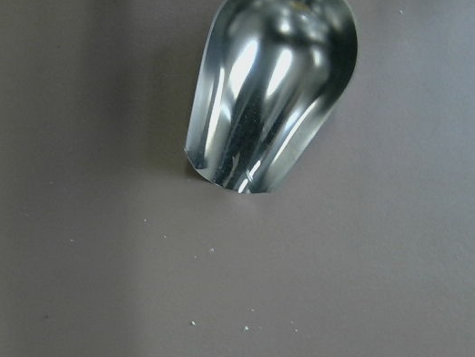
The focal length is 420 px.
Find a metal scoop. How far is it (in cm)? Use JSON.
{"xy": [280, 56], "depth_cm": 28.6}
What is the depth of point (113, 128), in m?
0.304
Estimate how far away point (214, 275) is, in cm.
31.0
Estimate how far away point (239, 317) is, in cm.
31.2
